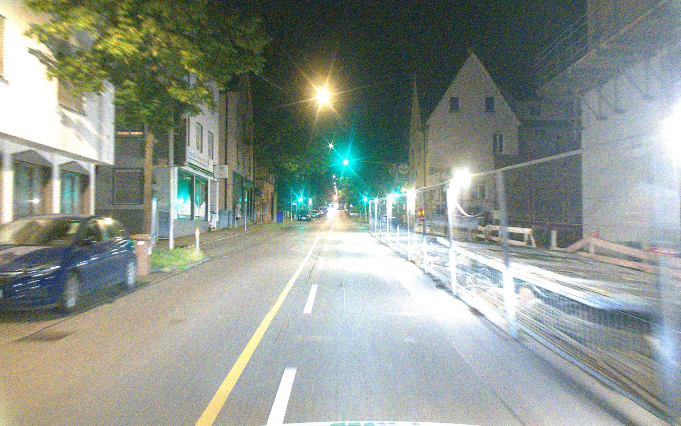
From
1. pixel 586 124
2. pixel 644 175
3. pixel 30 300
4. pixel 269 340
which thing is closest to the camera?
pixel 269 340

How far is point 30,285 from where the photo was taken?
7.72 metres

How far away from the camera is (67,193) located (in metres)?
17.5

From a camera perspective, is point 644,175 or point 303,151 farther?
point 303,151

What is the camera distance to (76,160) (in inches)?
704

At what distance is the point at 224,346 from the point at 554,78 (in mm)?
24276

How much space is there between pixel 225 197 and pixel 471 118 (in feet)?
64.3

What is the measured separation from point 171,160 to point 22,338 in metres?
11.1

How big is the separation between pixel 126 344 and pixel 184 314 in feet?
6.34

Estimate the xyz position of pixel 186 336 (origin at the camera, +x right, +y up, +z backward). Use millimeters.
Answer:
(-1963, -1492, -7060)

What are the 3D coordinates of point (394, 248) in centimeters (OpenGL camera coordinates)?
(194, -148, -2295)

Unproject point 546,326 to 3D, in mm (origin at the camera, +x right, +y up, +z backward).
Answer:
(2567, -1433, -7346)

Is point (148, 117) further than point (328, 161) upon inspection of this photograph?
No

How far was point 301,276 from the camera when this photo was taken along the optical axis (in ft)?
43.2

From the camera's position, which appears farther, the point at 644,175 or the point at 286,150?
the point at 286,150

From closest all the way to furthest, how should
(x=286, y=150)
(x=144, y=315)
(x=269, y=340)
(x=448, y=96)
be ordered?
(x=269, y=340)
(x=144, y=315)
(x=448, y=96)
(x=286, y=150)

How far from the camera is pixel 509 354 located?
6.43m

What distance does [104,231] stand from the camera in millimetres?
10501

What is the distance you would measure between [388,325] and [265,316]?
1.84 meters

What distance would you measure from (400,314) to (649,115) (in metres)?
18.6

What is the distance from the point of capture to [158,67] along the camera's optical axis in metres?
16.2

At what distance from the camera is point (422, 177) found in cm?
4682

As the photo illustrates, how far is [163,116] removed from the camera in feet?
52.9
